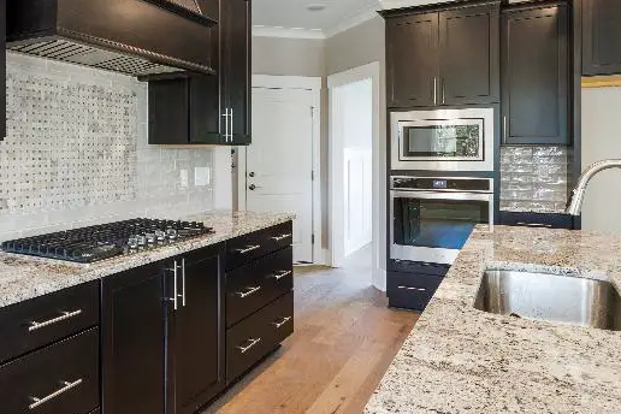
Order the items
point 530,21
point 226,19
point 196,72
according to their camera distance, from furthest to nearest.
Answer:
1. point 530,21
2. point 226,19
3. point 196,72

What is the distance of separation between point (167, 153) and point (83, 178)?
73cm

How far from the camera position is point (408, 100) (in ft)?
14.7

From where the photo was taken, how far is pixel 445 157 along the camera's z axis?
4.37m

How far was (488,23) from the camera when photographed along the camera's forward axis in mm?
4230

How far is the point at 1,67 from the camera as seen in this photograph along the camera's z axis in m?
1.74

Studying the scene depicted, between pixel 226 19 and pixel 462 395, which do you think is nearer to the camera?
pixel 462 395

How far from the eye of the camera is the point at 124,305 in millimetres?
2025

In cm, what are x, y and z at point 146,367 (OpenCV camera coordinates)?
(-66, 65, 218)

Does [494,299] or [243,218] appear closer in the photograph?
[494,299]

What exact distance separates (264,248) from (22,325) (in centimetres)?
169

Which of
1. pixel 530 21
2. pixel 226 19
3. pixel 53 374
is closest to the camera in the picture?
pixel 53 374

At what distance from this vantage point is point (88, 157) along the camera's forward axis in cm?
262

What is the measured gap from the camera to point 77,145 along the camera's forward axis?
2537 mm

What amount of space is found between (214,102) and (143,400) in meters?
1.71

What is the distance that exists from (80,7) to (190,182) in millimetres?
1709

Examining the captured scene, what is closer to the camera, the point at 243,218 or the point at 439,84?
the point at 243,218

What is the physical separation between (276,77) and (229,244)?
11.0 ft

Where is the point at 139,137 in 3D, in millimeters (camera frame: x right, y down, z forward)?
(-975, -393, 2988)

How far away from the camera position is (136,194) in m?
2.99

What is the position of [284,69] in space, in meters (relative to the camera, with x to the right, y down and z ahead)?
(-0.29, -1.48, 5.78)

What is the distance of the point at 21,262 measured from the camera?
6.33 ft

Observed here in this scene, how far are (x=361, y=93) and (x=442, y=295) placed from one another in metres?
5.57
